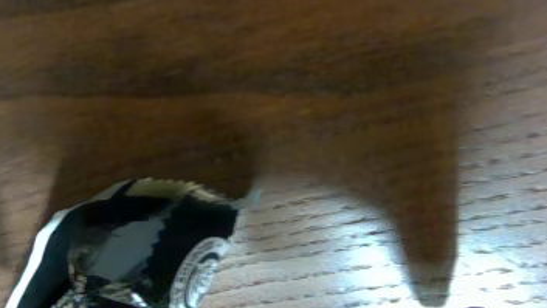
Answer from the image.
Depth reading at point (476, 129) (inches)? 3.6 inches
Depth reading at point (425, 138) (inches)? 3.6 inches
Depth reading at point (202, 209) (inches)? 3.1 inches
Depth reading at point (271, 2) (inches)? 3.2 inches
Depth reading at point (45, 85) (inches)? 3.4 inches
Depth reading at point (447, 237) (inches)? 3.9 inches
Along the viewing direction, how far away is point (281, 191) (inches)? 3.8 inches
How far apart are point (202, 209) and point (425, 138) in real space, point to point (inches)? 1.6 inches
